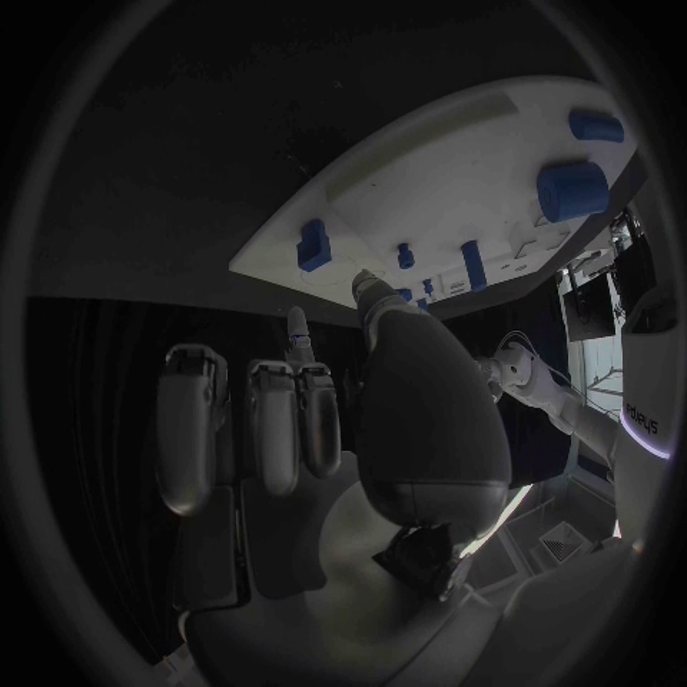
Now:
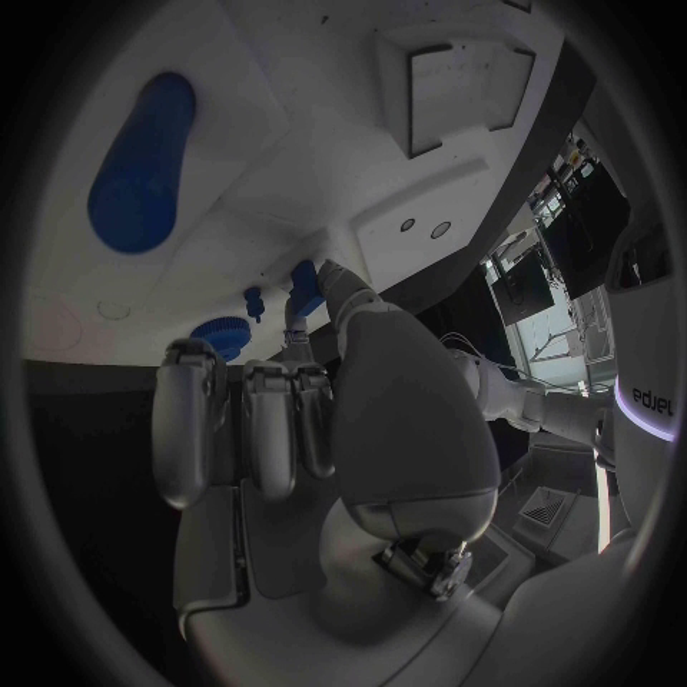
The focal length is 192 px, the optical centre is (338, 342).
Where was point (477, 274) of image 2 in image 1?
[551, 282]
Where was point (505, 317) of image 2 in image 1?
[571, 331]
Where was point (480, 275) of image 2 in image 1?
[553, 283]
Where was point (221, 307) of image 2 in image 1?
[410, 282]
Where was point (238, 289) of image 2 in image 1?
[424, 277]
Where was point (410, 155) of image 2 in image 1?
[514, 257]
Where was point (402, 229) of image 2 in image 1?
[501, 267]
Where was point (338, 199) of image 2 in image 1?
[482, 255]
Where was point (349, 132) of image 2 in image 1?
[496, 241]
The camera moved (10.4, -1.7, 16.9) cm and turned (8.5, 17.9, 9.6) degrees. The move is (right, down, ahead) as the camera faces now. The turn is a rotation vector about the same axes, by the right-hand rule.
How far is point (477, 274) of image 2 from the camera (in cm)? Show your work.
Match in image 1: (551, 282)
Lens distortion: too large to triangulate
Depth ≈ 115.0 cm
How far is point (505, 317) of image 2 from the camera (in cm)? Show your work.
Match in image 1: (571, 331)
Lens distortion: too large to triangulate
Depth ≈ 115.6 cm
